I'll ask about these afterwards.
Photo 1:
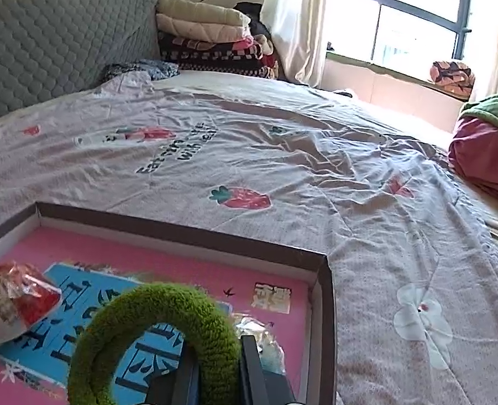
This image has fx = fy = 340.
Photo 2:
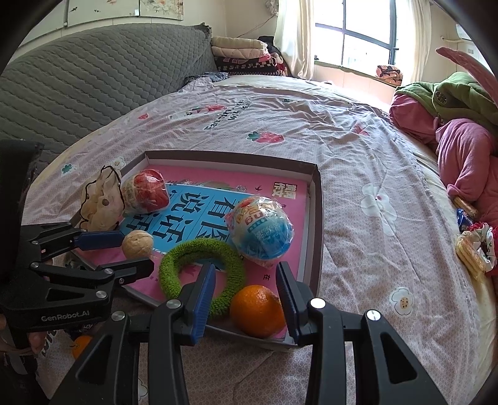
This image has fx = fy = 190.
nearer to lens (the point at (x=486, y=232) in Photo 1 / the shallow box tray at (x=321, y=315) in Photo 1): shallow box tray at (x=321, y=315) in Photo 1
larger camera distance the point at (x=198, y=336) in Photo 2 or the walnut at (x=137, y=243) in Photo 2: walnut at (x=137, y=243) in Photo 2
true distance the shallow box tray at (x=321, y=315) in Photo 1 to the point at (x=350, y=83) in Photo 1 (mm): 2727
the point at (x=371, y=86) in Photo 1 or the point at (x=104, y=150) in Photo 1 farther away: point at (x=371, y=86) in Photo 1
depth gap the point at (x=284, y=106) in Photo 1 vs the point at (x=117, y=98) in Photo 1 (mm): 242
